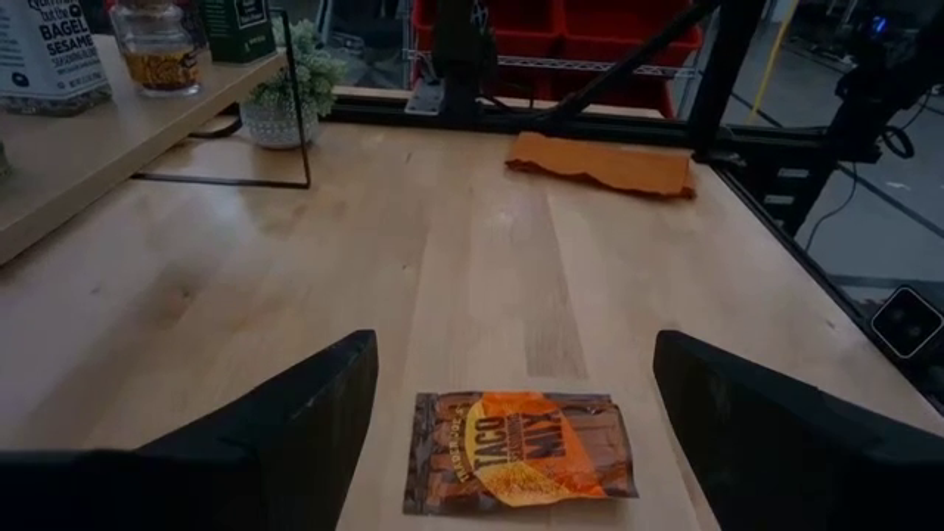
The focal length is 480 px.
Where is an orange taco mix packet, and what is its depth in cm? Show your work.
Position in the image: (509, 449)
Edge pixels: (410, 452), (629, 452)
Span in the image = 629 - 410 = 219 px
Actual span ~ 12.3 cm
Distance from the camera = focal length * actual span / span in the image = 480 * 12.3 / 219 = 27.0 cm
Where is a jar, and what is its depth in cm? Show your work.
Position in the image: (155, 42)
Edge pixels: (125, 59), (189, 34)
Span in the image = sqrt((189 - 125)**2 + (59 - 34)**2) = 69 px
Actual span ~ 4.3 cm
Distance from the camera = focal length * actual span / span in the image = 480 * 4.3 / 69 = 29.9 cm
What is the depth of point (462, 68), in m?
0.676
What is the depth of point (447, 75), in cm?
68.7
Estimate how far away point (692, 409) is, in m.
0.092
